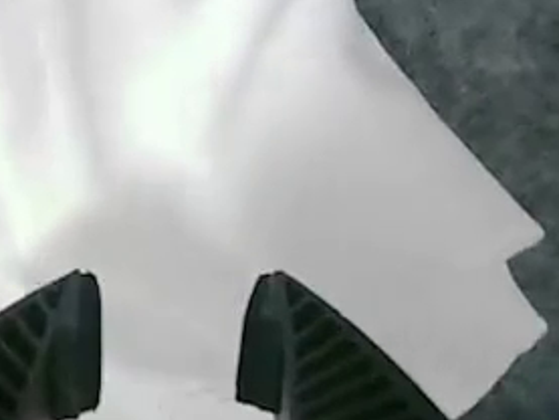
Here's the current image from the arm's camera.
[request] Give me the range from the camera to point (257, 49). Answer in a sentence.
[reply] In this image, the depth of point (257, 49) is roughly 18.7 centimetres.
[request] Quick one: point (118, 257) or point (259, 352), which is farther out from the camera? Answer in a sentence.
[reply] Seen from the camera, of point (259, 352) and point (118, 257) the further one is point (118, 257).
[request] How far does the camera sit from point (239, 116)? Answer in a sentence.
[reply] As far as I can tell, point (239, 116) is 19.2 centimetres from the camera.
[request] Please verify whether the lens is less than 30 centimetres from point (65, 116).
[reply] Yes.
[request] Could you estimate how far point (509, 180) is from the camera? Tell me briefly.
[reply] Point (509, 180) has a depth from the camera of 21.1 centimetres.
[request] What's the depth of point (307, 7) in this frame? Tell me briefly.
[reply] The z-distance from the camera to point (307, 7) is 18.6 centimetres.
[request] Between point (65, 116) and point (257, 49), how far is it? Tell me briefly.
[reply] The estimated distance from point (65, 116) to point (257, 49) is 4.2 centimetres.
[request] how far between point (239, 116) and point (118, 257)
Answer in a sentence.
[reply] In the real scene, point (239, 116) and point (118, 257) are separated by 4.2 centimetres, point to point.
